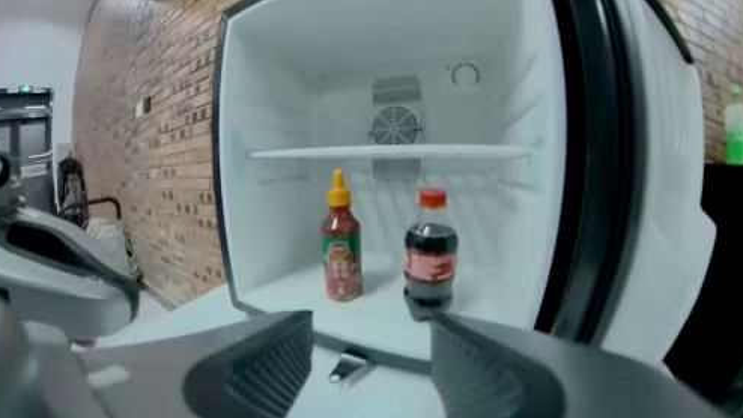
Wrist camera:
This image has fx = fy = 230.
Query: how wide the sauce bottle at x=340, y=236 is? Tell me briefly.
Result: 4.9 centimeters
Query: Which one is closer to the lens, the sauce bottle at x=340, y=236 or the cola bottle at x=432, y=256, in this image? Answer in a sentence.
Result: The nearer one is the cola bottle.
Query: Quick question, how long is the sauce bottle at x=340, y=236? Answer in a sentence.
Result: That's around 17.8 centimeters.
